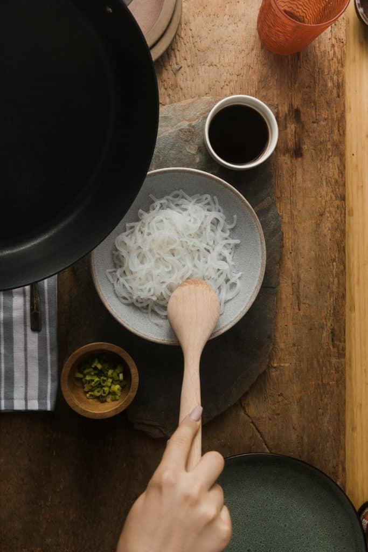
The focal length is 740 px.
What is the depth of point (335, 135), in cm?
79.7
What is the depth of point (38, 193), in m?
0.552
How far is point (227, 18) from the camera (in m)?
0.784
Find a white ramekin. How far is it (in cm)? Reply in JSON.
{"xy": [262, 112], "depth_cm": 75.8}
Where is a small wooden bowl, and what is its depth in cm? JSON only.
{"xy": [76, 386], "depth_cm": 74.1}
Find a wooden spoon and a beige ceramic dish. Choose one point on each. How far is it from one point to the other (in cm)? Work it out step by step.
Wooden spoon: pixel (192, 339), depth ≈ 69.6 cm
Beige ceramic dish: pixel (242, 254), depth ≈ 75.2 cm
Gap in the image plane ≈ 9.7 cm
Depth gap = 75.2 - 69.6 = 5.6 cm
Straight-line distance = sqrt(gap in the image plane^2 + depth gap^2) = sqrt(9.7^2 + 5.6^2) = 11.2 cm
